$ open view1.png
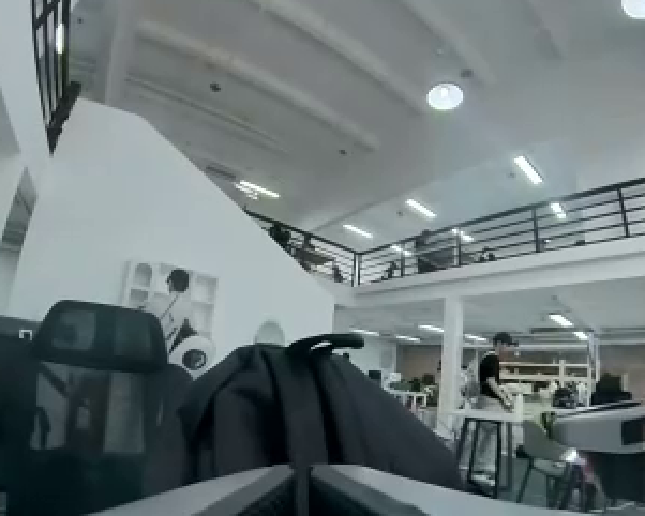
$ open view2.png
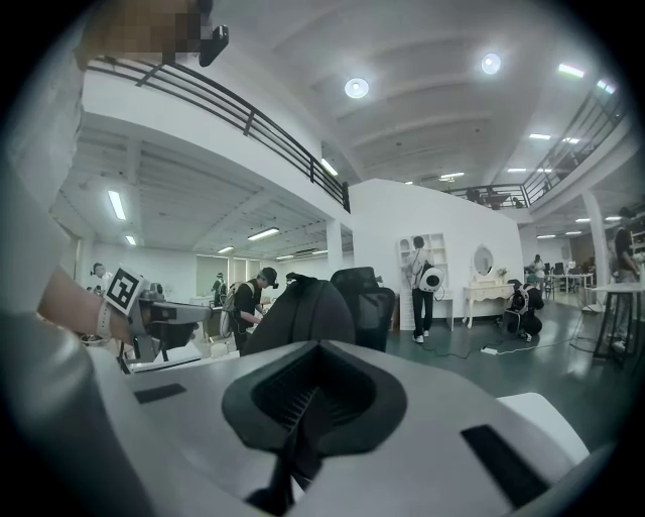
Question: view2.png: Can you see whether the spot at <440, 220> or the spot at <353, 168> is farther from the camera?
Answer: spot at <353, 168>

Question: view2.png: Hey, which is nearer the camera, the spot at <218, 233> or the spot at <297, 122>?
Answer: spot at <297, 122>

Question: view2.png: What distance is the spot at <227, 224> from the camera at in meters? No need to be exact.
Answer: 3.0

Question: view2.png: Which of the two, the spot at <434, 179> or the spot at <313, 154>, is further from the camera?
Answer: spot at <434, 179>

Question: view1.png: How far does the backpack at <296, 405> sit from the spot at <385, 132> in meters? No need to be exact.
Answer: 7.2

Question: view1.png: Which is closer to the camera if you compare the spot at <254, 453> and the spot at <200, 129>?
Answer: spot at <254, 453>

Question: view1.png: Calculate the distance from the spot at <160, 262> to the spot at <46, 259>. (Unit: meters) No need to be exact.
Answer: 1.2

